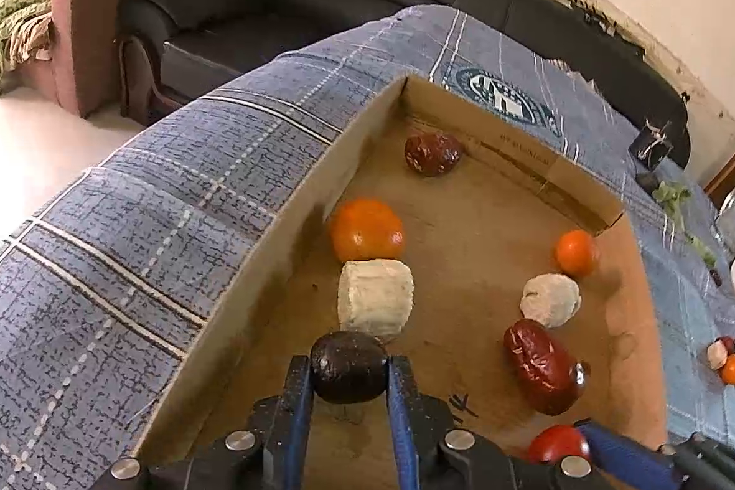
Input: If the small orange at (576, 253) and the dark round fruit at (348, 367) were both pushed rightward across the camera's view, which of the small orange at (576, 253) or the dark round fruit at (348, 367) would be in the lead?
Output: The small orange.
Input: In a photo editor, should I drag the dark round fruit at (348, 367) right or left to bring it horizontally closer to the small orange at (576, 253)?
Output: Right.
Input: Using screen coordinates where y increases downward, is the dy needed to move a cursor from the small orange at (576, 253) to the dark round fruit at (348, 367) negative or positive?
Output: Positive.
Input: A caption banner slides in from one edge of the photo. From which edge, bottom or top, must it come to cover the small orange at (576, 253) before the red date?
Output: Top.
Input: Would the pale chunk take up less of the picture if it were relocated to the small orange at (576, 253)'s position?
Output: Yes.
Input: Would a camera move just long enough to touch the small orange at (576, 253) be too short to touch the pale chunk?
Output: No.
